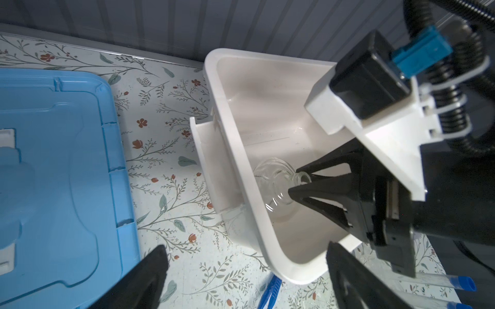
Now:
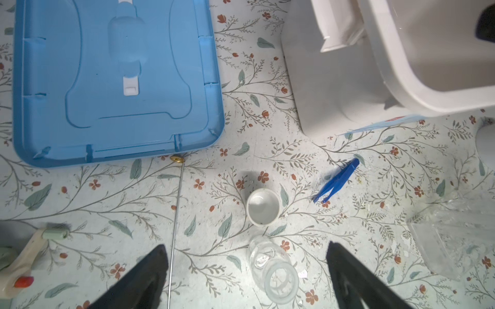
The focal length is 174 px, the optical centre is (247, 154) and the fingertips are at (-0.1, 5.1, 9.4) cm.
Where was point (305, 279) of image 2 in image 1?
out of view
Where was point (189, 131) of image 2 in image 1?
[92, 297]
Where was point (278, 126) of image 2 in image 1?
[207, 247]
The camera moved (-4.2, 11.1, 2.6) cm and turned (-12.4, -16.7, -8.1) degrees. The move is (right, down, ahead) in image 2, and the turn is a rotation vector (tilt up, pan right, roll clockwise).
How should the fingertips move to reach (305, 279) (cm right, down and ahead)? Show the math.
Match in image 1: out of view, so can't triangulate
Depth: about 24.6 cm
Right of the camera: about 8.2 cm
Down from the camera: about 16.6 cm
From the fingertips = (right, down, depth) - fingertips = (8.2, 16.6, 24.6) - (-0.1, 5.1, 9.4) = (8.3, 11.5, 15.2) cm
Between the fingers? no
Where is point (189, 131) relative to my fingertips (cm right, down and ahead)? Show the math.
Match in image 1: (92, 297)
Lens distortion: small, but non-square pixels can throw off triangulation
Depth: about 24.5 cm
Right of the camera: about -8.3 cm
Down from the camera: about -3.0 cm
From the fingertips = (right, down, depth) - fingertips = (-8.3, -3.0, 24.5) - (-0.1, 5.1, 9.4) = (-8.2, -8.1, 15.1) cm
Between the fingers? no
